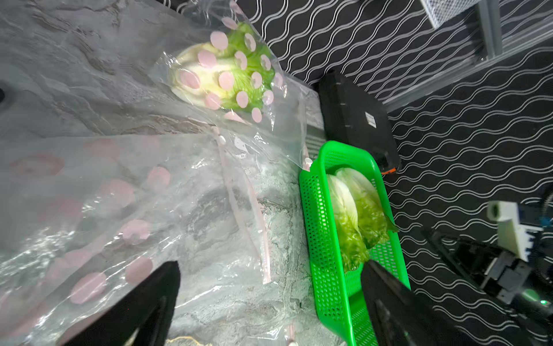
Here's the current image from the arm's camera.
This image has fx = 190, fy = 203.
Would an arrow drawn from the gripper pointing away from the cabbage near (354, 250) aim to the left or right? Format: JSON
=> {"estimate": "left"}
To close up the packing gap between the gripper and the cabbage, which direction should the cabbage be pushed, as seen from the camera, right or left? Format: JSON
=> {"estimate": "left"}
